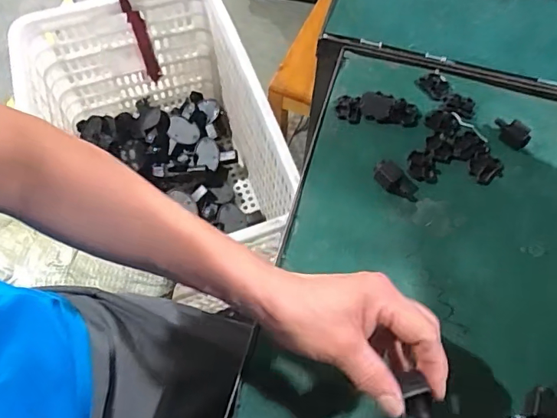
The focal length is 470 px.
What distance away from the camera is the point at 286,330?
30.5 centimetres

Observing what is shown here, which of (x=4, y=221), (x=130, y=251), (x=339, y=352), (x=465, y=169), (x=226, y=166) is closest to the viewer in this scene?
(x=339, y=352)

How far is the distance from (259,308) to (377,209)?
6.98 inches

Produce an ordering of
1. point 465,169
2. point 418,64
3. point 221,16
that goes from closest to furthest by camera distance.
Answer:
point 465,169 → point 418,64 → point 221,16

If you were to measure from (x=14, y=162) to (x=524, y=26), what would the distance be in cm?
55.0

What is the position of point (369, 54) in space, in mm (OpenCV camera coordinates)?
(101, -172, 525)

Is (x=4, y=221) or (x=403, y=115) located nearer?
(x=403, y=115)

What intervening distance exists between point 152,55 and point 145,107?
147 millimetres

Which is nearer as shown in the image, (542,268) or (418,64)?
(542,268)

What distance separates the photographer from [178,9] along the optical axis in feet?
3.398

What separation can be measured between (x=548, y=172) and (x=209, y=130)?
86.7cm

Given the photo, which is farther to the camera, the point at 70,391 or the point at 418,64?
the point at 418,64

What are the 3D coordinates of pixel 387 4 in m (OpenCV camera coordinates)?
(0.132, -0.248, 0.573)

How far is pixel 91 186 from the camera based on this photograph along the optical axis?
1.054 feet

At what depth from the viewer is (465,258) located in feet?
1.378

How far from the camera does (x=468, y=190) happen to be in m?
0.450

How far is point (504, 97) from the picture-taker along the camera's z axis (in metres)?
0.500

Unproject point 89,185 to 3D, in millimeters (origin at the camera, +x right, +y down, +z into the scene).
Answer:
(-131, -16, 321)

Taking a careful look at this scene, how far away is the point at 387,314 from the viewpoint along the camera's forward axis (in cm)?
29.9

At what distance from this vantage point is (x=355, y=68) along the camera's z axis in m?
0.519

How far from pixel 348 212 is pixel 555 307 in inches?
7.49

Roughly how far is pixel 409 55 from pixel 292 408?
384mm

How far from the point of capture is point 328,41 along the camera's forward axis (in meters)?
0.528
